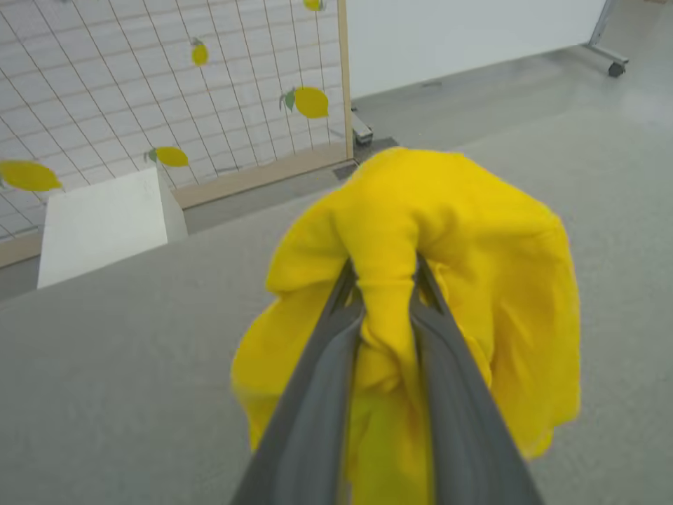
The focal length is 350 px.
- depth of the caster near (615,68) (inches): 48.3
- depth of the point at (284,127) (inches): 32.8
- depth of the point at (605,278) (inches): 11.9
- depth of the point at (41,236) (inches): 31.3
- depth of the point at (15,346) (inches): 12.1
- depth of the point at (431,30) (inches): 38.5
